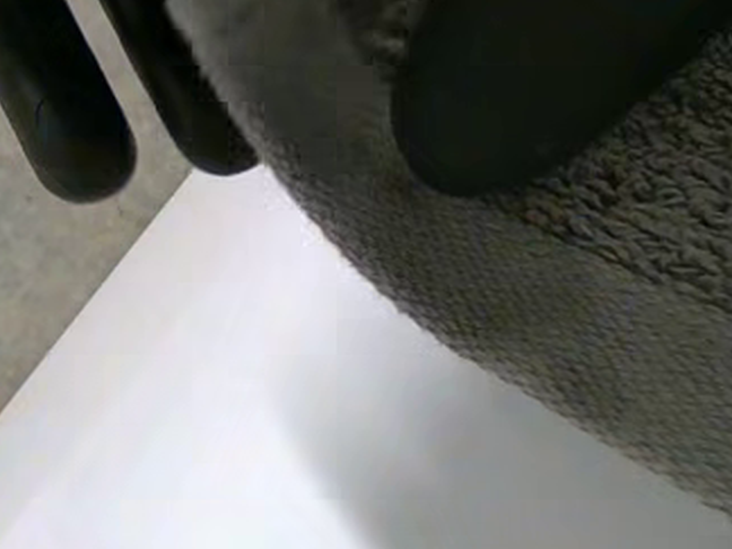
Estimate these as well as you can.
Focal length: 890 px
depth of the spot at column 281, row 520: 24.7 cm
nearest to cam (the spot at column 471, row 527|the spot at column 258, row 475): The spot at column 471, row 527
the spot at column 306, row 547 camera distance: 23.1 cm
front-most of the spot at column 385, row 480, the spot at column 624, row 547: The spot at column 624, row 547
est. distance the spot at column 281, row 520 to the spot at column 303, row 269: 11.0 cm
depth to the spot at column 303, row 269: 33.3 cm
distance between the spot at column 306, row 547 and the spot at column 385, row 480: 2.9 cm
